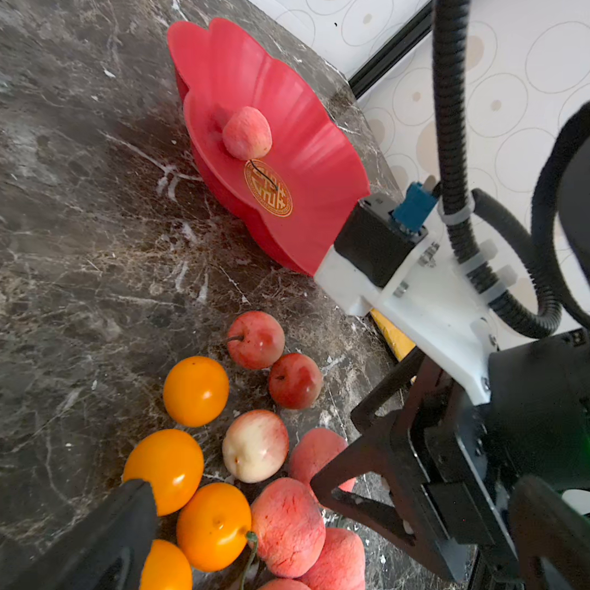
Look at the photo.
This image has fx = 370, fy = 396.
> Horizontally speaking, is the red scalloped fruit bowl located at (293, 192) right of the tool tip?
no
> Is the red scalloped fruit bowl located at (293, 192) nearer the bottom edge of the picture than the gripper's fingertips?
no
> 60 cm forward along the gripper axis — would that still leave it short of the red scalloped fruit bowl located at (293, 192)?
no
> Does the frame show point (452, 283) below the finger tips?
no
